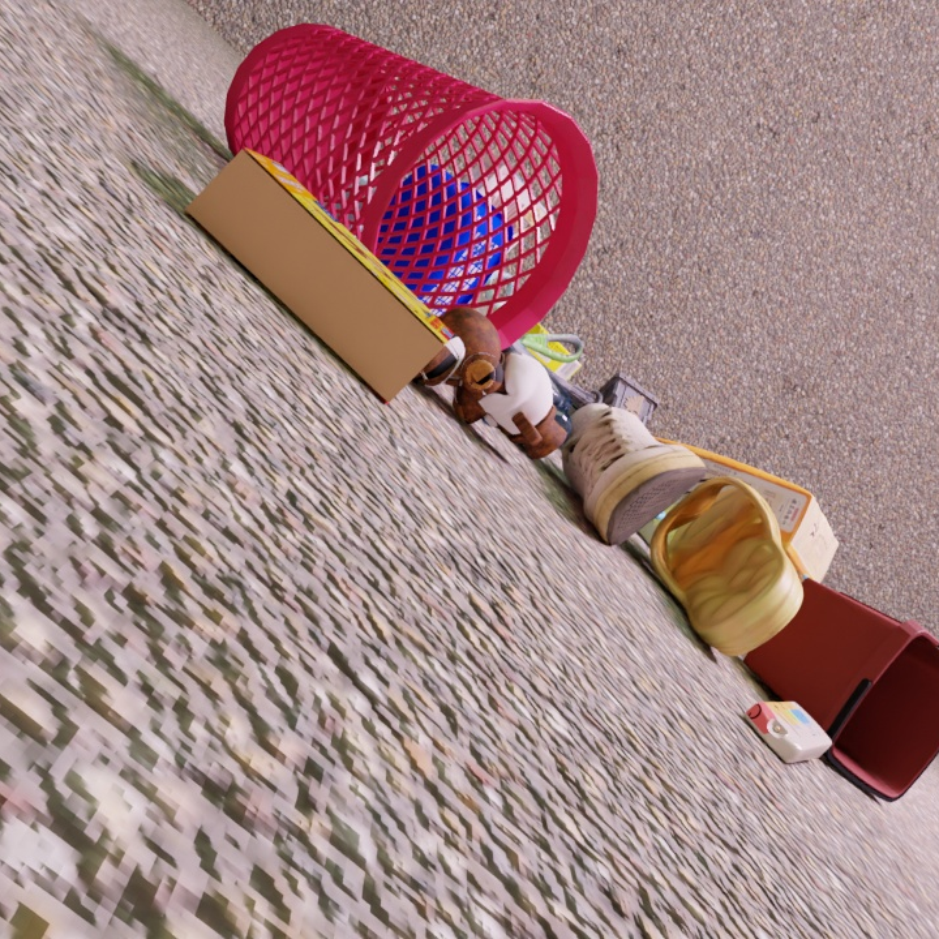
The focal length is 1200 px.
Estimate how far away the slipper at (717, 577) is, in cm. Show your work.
Edge pixels: (684, 497), (776, 635)
Physical span across the line of sight ≈ 12.5 cm
Apparent span = √((776 - 684)² + (635 - 497)²) = 166 px
Depth = focal length · physical span / apparent span = 1200 · 12.5 / 166 = 90.4 cm
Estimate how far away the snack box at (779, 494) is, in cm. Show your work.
Edge pixels: (693, 446), (820, 580)
Physical span across the line of sight ≈ 19.4 cm
Apparent span = √((820 - 693)² + (580 - 446)²) = 185 px
Depth = focal length · physical span / apparent span = 1200 · 19.4 / 185 = 125.8 cm
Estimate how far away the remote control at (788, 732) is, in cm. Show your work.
Edge pixels: (760, 701), (814, 759)
Physical span across the line of sight ≈ 4.9 cm
Apparent span = √((814 - 760)² + (759 - 701)²) = 79 px
Depth = focal length · physical span / apparent span = 1200 · 4.9 / 79 = 74.4 cm
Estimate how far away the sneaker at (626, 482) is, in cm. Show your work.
Edge pixels: (580, 407), (662, 512)
Physical span across the line of sight ≈ 10.0 cm
Apparent span = √((662 - 580)² + (512 - 407)²) = 133 px
Depth = focal length · physical span / apparent span = 1200 · 10.0 / 133 = 90.2 cm
